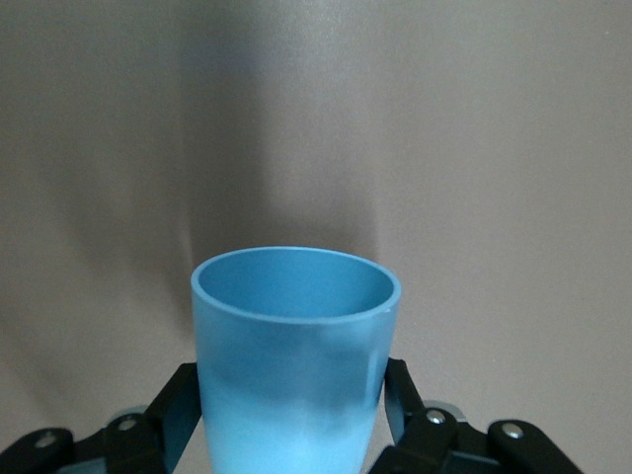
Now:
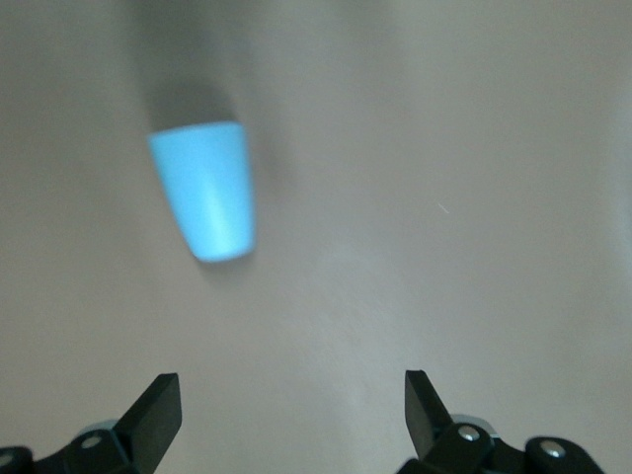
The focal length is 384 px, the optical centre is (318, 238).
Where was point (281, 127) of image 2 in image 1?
[412, 254]
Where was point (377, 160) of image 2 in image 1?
[561, 331]
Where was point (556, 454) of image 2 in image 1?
on the gripper
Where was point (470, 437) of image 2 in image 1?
on the gripper
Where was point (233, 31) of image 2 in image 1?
[358, 68]
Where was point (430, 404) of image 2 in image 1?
on the gripper
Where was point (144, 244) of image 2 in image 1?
hidden
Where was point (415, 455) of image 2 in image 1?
on the gripper
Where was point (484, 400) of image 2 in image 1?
out of view
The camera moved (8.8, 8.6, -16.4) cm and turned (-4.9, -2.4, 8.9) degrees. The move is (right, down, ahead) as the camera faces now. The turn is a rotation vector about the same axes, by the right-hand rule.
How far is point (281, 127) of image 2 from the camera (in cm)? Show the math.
Match in image 1: (412, 254)
Lens distortion: small
Corrected for the turn = (412, 254) rotated by (4.9, 2.4, -8.9) degrees = (428, 205)
Parallax in x = 428 - 281 = 147 px
Pixels from centre = 428 - 318 = 110 px
Depth = (focal length * move right - pixels from centre * move ahead) / parallax = (384 * 8.8 - 110 * (-16.4)) / 147 = (3379.2 - (-1804)) / 147 = 5183.2 / 147 = 35.3 cm
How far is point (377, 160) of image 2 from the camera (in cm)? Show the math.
Match in image 1: (561, 331)
Lens distortion: small
Corrected for the turn = (561, 331) rotated by (4.9, 2.4, -8.9) degrees = (590, 259)
Parallax in x = 590 - 377 = 213 px
Pixels from centre = 590 - 318 = 272 px
Depth = (focal length * move right - pixels from centre * move ahead) / parallax = (384 * 8.8 - 272 * (-16.4)) / 213 = (3379.2 - (-4460.8)) / 213 = 7840 / 213 = 36.8 cm
